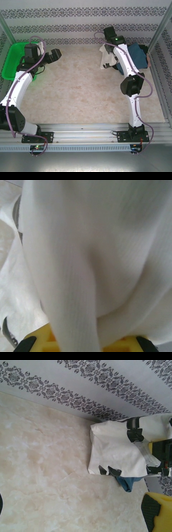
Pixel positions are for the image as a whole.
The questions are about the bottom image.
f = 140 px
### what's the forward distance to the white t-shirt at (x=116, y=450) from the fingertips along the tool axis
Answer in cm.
36

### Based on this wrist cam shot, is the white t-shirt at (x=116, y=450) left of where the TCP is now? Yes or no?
no

